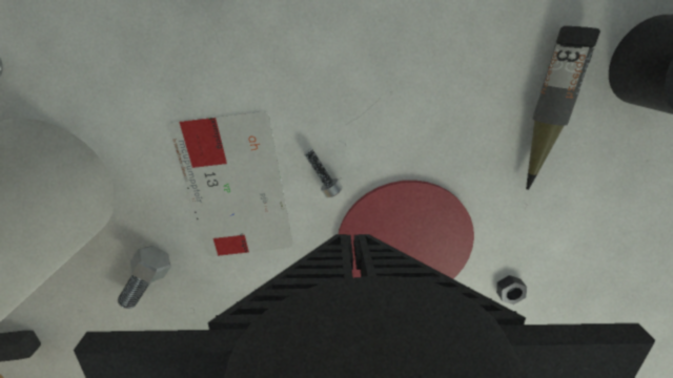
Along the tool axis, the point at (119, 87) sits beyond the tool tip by 80mm.
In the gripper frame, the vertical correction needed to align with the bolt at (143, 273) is 60mm down.
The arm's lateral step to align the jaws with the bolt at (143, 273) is 116mm left.
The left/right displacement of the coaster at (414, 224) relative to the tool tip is 44mm right.
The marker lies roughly 131mm from the fingertips.
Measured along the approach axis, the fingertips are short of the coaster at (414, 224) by 73mm.
